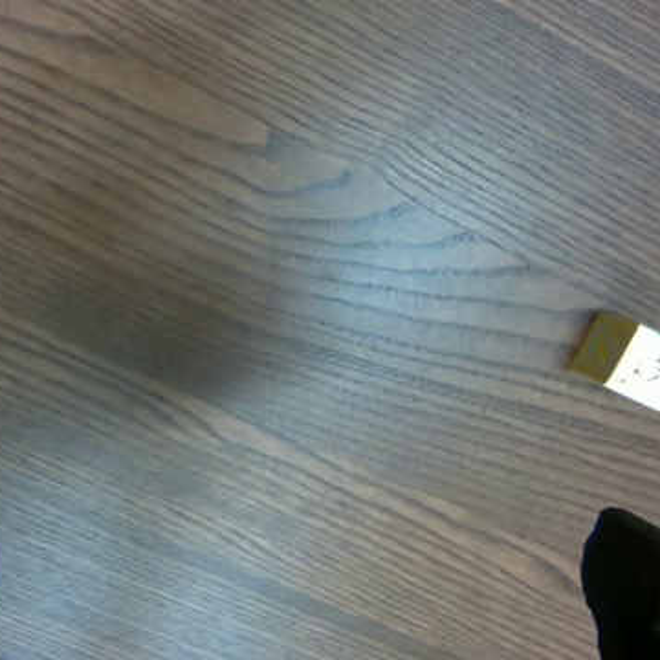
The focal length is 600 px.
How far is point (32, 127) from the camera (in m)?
0.249
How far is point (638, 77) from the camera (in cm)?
26.0
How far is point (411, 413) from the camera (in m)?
0.283
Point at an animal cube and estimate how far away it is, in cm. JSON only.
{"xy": [629, 358], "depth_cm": 25.1}
